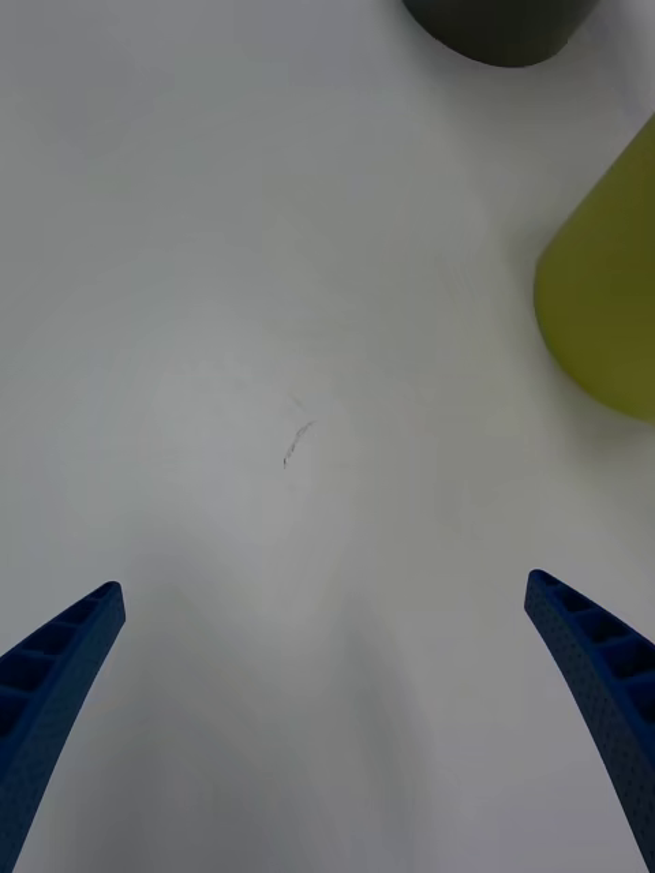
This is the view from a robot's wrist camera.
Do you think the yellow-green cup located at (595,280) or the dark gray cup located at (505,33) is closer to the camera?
yellow-green cup
